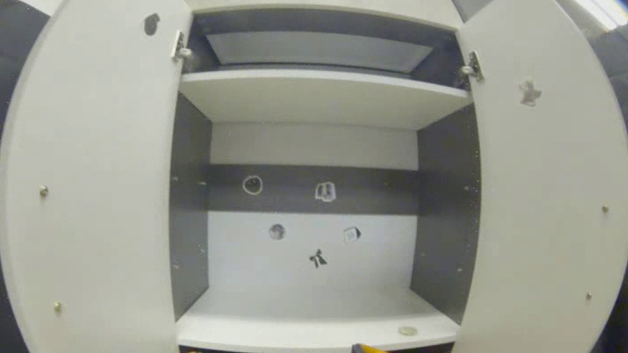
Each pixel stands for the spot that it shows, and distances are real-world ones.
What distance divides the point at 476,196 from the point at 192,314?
1.763ft

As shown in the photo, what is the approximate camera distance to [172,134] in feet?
1.313

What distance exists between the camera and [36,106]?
12.0 centimetres

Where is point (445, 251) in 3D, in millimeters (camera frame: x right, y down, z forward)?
(257, 152, 493)

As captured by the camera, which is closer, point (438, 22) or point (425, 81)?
point (438, 22)

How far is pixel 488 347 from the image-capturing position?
0.279 metres

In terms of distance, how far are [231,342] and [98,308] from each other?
0.748 feet

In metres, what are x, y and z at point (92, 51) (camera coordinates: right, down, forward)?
(-0.182, -0.135, 0.172)

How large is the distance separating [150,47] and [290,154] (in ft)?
1.311

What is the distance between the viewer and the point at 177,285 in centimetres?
39.1

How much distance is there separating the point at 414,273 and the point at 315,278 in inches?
9.27

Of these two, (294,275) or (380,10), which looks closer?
(380,10)

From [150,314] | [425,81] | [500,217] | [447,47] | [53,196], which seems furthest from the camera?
[425,81]

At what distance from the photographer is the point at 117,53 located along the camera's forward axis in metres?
0.211

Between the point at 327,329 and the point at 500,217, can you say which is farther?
the point at 327,329

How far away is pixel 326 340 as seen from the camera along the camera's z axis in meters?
0.368

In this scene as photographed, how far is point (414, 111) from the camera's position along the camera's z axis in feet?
1.709

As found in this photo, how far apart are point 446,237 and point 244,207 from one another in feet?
1.398

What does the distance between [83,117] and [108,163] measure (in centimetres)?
6.0

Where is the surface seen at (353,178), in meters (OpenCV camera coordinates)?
(0.087, 0.004, 0.635)

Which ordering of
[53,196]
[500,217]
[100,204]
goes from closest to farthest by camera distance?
1. [53,196]
2. [100,204]
3. [500,217]

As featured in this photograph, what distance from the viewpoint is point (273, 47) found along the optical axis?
0.550 m

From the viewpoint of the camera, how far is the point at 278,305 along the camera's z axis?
1.663 feet
